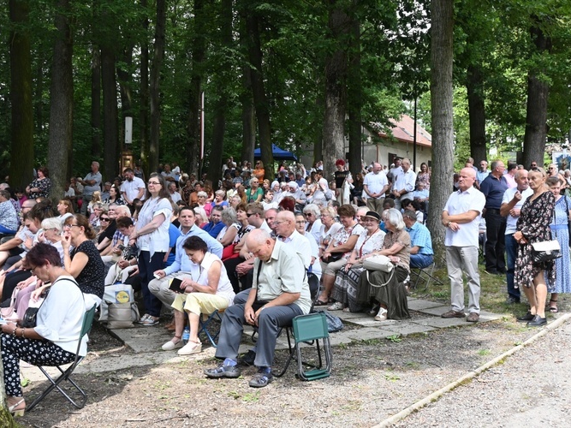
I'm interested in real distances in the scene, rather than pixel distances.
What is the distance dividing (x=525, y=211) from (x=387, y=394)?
3901mm

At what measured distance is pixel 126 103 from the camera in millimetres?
30020

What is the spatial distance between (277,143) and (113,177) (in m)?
11.1

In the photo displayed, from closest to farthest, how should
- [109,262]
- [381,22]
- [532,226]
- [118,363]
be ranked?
[118,363] → [532,226] → [109,262] → [381,22]

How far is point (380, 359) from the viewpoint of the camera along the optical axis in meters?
7.37

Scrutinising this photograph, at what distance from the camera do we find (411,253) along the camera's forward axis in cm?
1069

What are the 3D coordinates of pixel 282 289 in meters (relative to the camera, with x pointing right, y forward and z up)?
(-0.02, 6.77, -0.69)

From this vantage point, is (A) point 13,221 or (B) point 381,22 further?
(B) point 381,22

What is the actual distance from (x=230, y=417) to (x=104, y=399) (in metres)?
1.19

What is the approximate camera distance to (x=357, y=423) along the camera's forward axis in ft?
17.9

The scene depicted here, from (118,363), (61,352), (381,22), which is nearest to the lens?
(61,352)

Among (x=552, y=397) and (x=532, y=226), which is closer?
(x=552, y=397)

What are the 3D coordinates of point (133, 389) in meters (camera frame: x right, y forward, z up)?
(-1.30, 6.36, -1.51)

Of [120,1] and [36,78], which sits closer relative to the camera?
[120,1]

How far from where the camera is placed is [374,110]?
2544cm

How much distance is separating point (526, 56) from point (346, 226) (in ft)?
43.0

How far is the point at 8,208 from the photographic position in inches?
543

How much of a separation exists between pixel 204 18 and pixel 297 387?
1994 cm

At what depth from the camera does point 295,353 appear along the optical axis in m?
7.25

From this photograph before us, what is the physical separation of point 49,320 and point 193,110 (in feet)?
71.1

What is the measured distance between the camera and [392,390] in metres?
6.30

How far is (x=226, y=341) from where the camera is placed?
22.3 ft

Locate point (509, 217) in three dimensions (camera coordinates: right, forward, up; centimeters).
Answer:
(321, 1061, -6)
